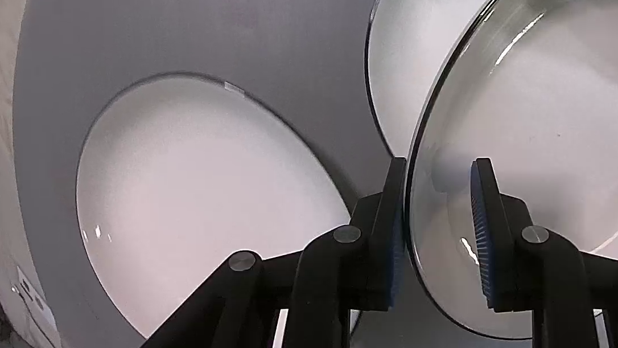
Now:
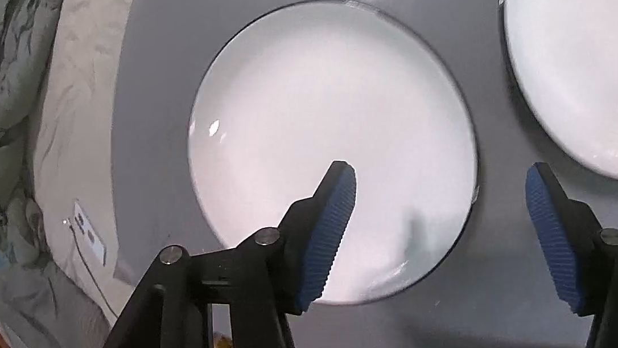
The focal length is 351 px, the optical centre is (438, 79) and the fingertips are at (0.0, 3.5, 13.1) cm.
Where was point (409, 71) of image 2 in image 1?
[275, 148]
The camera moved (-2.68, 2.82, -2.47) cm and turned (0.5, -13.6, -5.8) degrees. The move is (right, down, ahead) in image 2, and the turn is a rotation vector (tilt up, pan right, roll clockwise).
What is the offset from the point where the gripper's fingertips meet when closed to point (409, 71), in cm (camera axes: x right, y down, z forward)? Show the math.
Match in image 1: (275, 148)
Lens distortion: large, but it has little effect on this depth
With the camera's turn undone = (275, 148) rotated by (-0.5, 13.6, 5.8) degrees = (362, 134)
Disparity in y = 134 - 71 = 63 px
Pixels from centre = 134 - 79 = 55 px
Depth = (focal length * move down - pixels from centre * move ahead) / disparity = (351 * 2.82 - 55 * (-2.47)) / 63 = (989.82 - (-135.85)) / 63 = 1125.67 / 63 = 17.9 cm
Right of the camera = (x - centre x) * depth / focal length = (409 - 438) * 17.9 / 351 = -1.5 cm
Down from the camera = (y - centre y) * depth / focal length = (71 - 79) * 17.9 / 351 = -0.4 cm
Offset = (right, down, depth) - fingertips = (-1.5, -0.4, 17.9) - (0.0, 3.5, 13.1) = (-1.5, -3.9, 4.8) cm
Is that point where the fingertips would close? no
